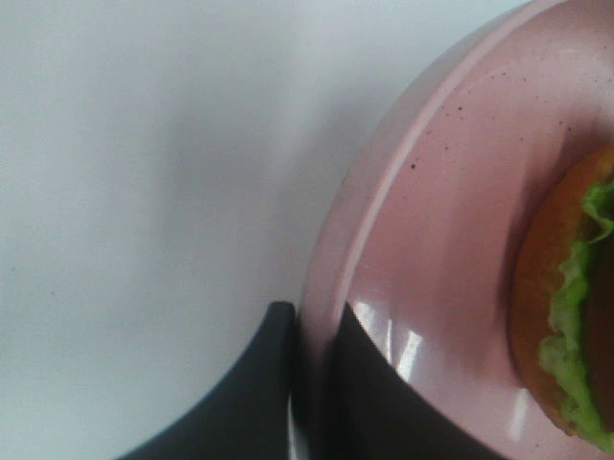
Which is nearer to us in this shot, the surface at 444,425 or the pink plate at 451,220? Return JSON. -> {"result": "surface at 444,425"}
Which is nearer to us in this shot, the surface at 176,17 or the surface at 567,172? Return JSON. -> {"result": "surface at 567,172"}
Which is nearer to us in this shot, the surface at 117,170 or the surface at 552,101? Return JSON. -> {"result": "surface at 552,101"}
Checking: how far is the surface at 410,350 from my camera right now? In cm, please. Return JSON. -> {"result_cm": 14.3}
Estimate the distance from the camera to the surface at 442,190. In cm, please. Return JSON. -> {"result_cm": 14.2}
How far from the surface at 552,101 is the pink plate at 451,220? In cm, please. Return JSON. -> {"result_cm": 5.0}
